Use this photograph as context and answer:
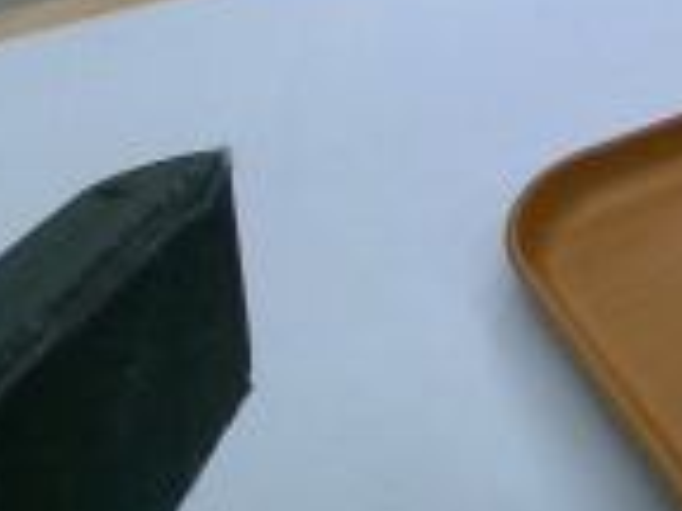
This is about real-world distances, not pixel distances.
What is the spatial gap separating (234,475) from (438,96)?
0.146 meters

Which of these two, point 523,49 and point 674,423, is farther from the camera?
point 523,49

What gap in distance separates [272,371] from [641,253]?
0.086 meters

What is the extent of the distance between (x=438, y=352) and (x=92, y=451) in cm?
15.5

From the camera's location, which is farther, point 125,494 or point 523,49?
point 523,49

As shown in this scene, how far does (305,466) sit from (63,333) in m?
0.144

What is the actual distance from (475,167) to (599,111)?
0.139 feet

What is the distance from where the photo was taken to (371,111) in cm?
32.1

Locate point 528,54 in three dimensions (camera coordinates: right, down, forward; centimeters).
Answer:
(6.0, -6.5, 32.7)

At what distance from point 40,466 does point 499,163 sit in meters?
0.220

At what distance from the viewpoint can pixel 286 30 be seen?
0.383 metres

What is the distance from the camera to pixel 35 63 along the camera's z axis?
1.327 ft

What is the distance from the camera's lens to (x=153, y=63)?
0.383 m

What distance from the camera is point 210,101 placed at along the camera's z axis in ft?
1.142

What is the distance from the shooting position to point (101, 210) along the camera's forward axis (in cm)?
8.8

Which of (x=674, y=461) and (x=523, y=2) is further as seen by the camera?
(x=523, y=2)

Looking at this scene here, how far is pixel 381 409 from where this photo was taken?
0.718 ft

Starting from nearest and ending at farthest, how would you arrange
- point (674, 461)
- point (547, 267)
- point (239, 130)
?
point (674, 461)
point (547, 267)
point (239, 130)

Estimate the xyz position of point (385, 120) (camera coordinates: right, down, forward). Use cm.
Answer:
(1.4, -4.1, 31.4)

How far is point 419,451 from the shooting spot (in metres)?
0.207

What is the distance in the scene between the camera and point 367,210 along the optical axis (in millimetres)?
277

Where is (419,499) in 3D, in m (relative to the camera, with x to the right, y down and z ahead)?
(0.015, 0.045, 0.198)

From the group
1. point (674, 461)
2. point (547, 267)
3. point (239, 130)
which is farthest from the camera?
point (239, 130)
